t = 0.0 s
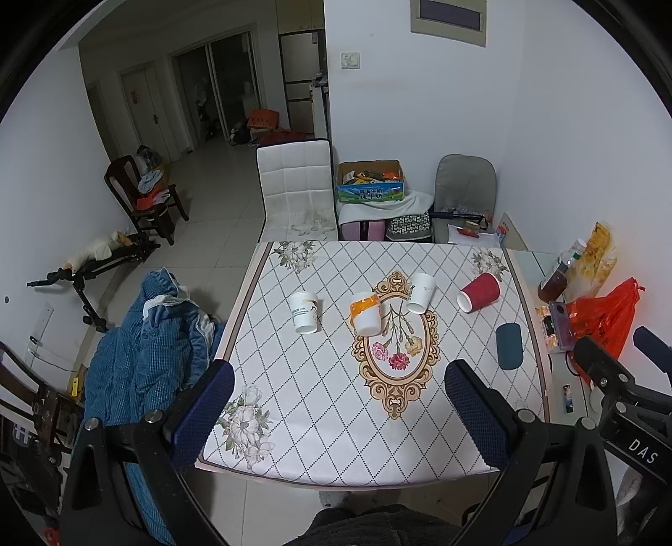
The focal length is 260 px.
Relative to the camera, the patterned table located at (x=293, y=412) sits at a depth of 20 inches.
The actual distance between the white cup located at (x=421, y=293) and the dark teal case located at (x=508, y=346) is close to 11 inches.
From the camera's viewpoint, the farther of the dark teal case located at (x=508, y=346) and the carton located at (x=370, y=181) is the carton.
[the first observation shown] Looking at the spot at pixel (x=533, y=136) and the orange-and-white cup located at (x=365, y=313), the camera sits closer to the orange-and-white cup located at (x=365, y=313).
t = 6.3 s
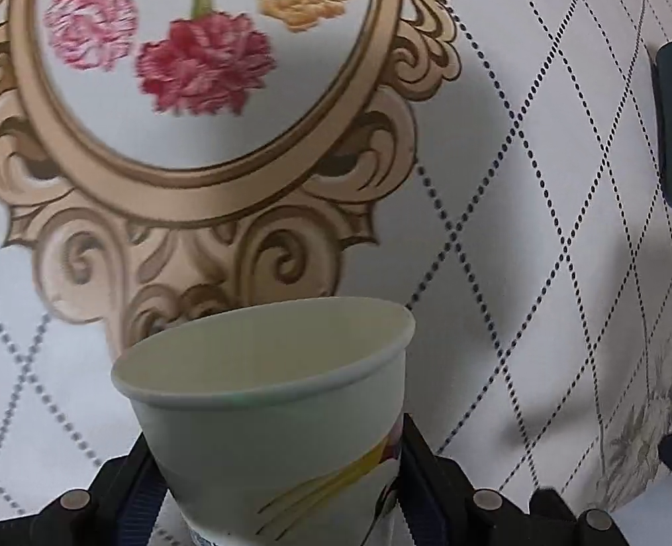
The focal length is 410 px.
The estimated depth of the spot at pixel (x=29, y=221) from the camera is 5 inches.
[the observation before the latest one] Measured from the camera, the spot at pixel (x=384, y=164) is 51 inches away.
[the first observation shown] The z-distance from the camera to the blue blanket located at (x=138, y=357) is 32 inches.
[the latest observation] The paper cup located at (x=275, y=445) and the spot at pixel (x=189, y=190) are 4 inches apart.
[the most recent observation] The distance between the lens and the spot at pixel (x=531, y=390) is 7 inches.
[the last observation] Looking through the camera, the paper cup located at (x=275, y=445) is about 3 inches away.
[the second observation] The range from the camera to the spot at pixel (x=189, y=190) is 5 inches.
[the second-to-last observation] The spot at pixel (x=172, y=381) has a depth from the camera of 32 inches.
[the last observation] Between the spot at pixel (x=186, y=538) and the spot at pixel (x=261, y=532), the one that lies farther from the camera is the spot at pixel (x=186, y=538).
